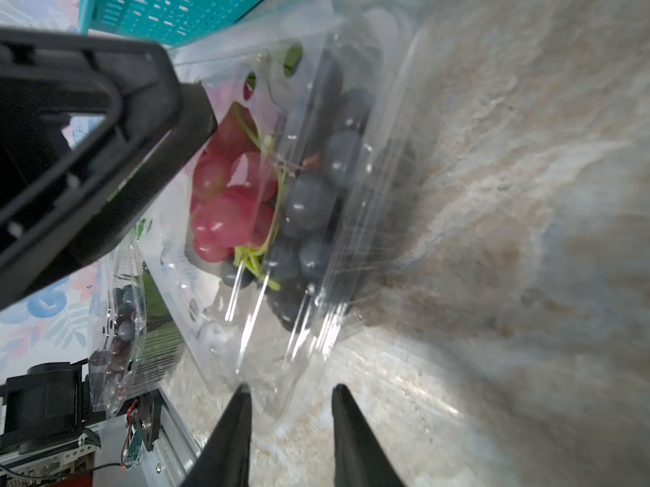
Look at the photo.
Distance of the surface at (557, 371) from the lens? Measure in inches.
4.2 inches.
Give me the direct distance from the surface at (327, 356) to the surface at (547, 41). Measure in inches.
6.9 inches.
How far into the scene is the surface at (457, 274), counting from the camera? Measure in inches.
5.1 inches.
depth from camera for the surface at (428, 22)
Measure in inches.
5.6 inches.
